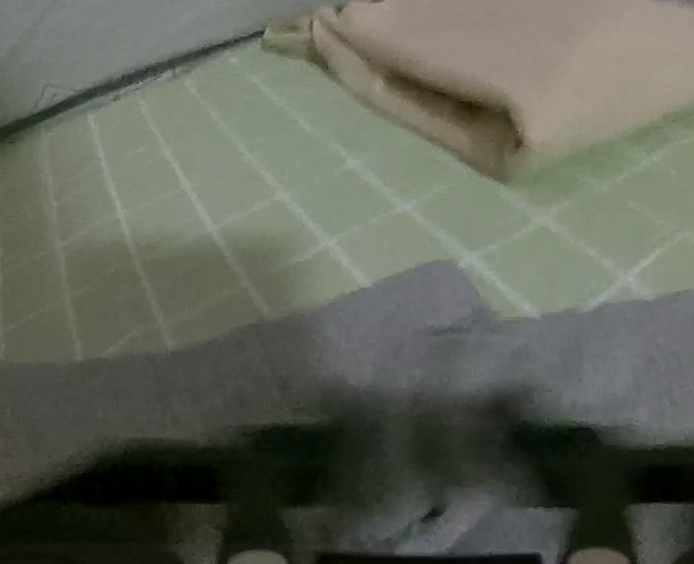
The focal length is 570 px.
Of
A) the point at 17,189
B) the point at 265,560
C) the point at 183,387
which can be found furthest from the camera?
the point at 17,189

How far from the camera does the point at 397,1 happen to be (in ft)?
1.211

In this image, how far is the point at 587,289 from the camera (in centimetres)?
20.3

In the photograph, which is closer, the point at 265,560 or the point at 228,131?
the point at 265,560

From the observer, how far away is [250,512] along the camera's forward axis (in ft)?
0.232

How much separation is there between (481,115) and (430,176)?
0.126 ft

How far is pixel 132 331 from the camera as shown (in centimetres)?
22.8

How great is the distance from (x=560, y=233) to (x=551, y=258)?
0.015 meters

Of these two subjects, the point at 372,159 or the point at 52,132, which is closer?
the point at 372,159

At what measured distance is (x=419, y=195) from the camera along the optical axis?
0.262 m

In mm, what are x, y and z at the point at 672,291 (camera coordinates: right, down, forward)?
(119, 4, 194)

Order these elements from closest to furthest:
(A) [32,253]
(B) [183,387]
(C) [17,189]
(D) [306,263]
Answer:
1. (B) [183,387]
2. (D) [306,263]
3. (A) [32,253]
4. (C) [17,189]

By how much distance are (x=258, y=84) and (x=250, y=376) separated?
0.851ft

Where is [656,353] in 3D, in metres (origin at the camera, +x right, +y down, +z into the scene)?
(0.102, 0.025, 0.176)

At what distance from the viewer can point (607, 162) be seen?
0.257 meters

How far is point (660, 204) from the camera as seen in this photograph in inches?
9.05

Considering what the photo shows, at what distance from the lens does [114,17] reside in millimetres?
353

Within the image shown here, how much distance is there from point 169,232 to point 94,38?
0.188 meters

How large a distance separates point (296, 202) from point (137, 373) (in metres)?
0.122

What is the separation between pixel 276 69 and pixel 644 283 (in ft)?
0.945

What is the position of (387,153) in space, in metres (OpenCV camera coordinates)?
(0.020, -0.064, 0.292)

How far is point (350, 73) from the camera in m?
0.342

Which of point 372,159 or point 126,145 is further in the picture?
point 126,145
